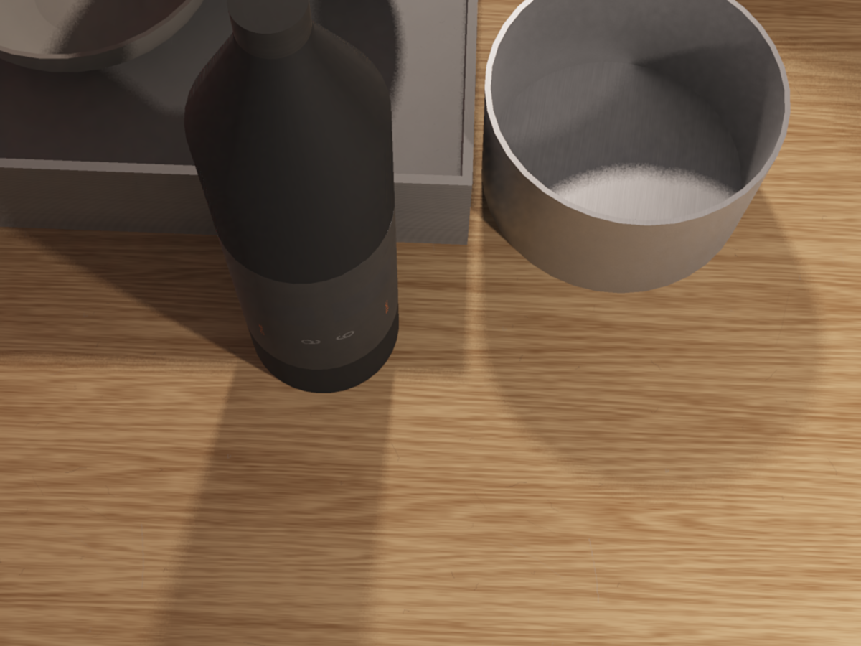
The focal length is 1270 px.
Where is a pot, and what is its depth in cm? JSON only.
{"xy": [628, 135], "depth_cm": 79.8}
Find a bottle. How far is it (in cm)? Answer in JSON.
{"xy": [300, 192], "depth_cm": 51.7}
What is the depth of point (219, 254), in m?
0.768
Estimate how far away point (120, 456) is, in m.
0.719
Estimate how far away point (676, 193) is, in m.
0.783
